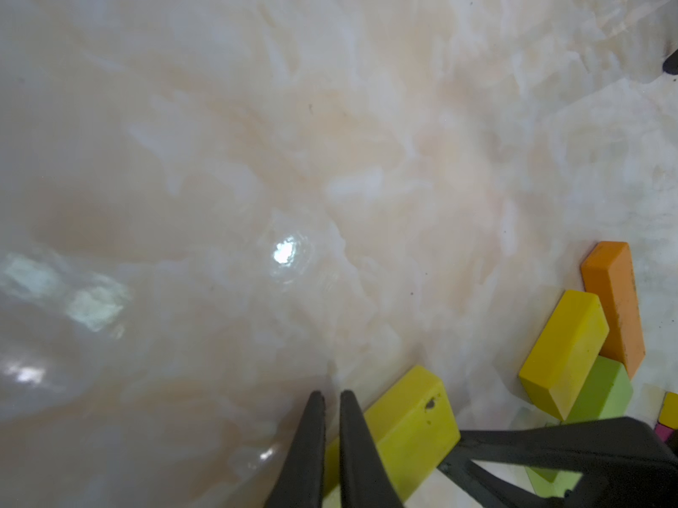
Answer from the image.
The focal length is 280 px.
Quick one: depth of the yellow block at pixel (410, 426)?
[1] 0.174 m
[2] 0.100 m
[2]
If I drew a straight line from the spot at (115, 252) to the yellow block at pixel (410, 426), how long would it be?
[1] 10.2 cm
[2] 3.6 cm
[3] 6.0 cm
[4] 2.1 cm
[1]
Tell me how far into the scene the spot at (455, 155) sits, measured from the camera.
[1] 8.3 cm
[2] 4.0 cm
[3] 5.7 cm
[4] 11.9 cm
[4]
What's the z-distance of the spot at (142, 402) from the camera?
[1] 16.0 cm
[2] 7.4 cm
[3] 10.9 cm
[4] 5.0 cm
[2]
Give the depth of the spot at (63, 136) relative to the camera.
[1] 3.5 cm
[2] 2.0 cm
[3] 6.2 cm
[3]
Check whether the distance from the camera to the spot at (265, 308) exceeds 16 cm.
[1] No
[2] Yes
[1]
